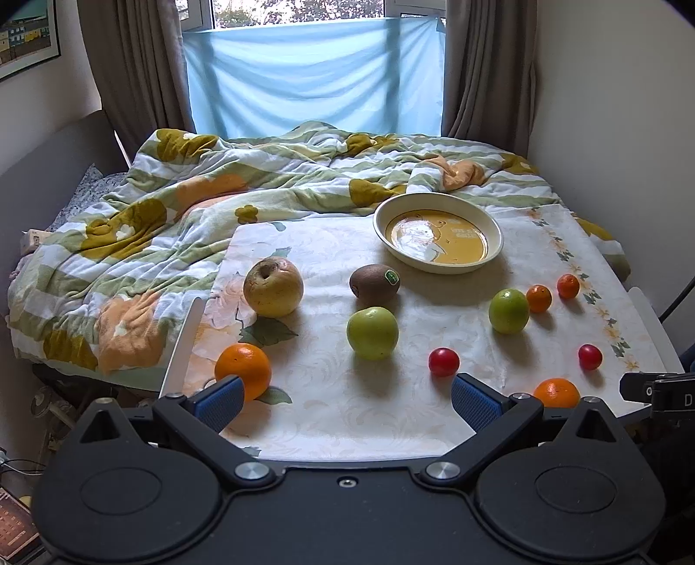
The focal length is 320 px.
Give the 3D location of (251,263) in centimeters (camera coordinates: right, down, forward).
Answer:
(-14.3, -6.1, 46.3)

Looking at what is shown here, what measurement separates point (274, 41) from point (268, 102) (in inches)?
13.14

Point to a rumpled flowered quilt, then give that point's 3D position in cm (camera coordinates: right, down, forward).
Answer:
[195,200], at (-48.2, -32.7, 90.9)

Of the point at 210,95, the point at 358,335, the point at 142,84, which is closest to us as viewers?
the point at 358,335

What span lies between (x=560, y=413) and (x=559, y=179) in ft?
4.73

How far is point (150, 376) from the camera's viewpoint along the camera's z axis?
673 mm

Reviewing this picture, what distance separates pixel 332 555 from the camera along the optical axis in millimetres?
40

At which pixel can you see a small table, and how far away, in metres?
(329, 409), 0.308 metres

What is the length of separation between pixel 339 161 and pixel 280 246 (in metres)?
0.80

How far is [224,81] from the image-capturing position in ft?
4.14

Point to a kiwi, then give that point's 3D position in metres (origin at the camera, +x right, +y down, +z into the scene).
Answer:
(374, 285), at (0.031, -0.022, 0.375)

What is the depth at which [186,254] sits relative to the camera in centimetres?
77.5

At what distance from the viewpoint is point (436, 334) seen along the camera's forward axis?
1.199 feet

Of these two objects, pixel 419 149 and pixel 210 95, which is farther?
pixel 210 95

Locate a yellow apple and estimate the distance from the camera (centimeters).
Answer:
(273, 292), 34.9 centimeters

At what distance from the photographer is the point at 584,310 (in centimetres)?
37.8

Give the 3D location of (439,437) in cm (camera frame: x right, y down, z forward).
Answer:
(8.6, 12.6, 28.1)

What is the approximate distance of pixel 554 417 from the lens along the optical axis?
0.08 metres

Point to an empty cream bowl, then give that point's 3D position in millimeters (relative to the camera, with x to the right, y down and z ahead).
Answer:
[438,238], at (139, -101, 480)

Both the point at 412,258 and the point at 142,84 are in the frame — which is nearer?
the point at 412,258

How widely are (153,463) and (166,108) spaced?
1.69m

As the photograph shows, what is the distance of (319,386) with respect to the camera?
32.6 centimetres
